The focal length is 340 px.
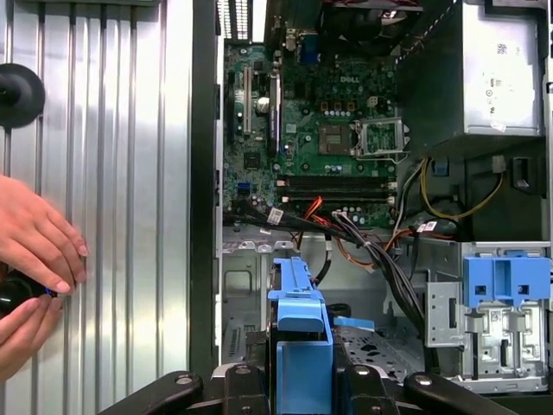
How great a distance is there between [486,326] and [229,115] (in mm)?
371

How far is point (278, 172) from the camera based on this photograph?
1.492ft

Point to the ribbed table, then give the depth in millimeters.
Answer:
[129,173], 457 millimeters

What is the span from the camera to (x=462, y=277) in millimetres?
322

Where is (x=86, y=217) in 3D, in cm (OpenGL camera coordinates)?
(-24.9, -0.8, -45.1)

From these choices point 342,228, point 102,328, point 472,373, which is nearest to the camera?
point 472,373

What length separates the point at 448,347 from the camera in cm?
33.5

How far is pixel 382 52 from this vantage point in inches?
16.42

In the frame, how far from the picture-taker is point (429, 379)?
0.107 metres

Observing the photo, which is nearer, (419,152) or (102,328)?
(419,152)

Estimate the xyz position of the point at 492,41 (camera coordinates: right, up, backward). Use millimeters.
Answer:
(219, 170, -340)

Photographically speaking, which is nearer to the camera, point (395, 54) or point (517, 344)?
point (517, 344)

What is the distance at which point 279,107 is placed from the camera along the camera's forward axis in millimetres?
389

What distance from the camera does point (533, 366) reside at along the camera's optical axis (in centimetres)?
32.8

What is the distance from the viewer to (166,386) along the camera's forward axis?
0.328ft

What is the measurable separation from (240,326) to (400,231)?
0.245 meters

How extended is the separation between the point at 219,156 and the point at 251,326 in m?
0.258

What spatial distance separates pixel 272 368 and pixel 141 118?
41.8 centimetres
